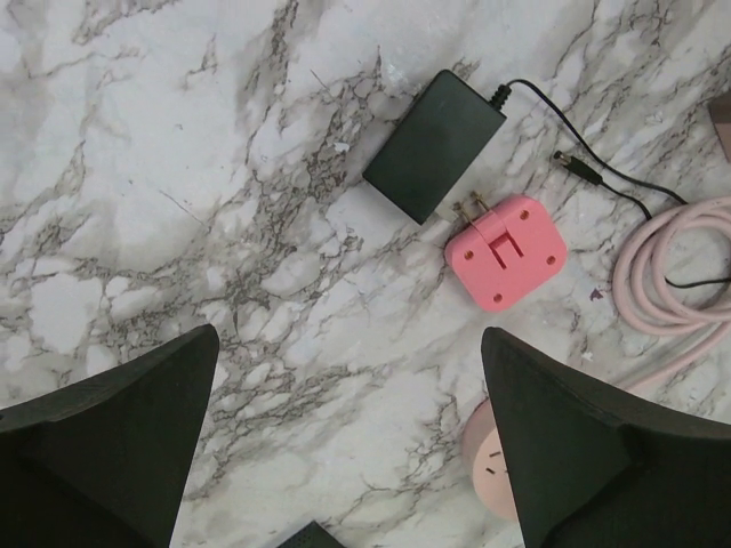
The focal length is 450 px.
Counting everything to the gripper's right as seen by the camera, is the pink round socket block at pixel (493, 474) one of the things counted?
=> yes
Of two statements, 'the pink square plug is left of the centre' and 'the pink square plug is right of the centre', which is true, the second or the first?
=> the second
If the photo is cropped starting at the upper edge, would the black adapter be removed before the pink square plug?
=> yes
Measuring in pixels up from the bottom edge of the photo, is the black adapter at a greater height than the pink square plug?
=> yes
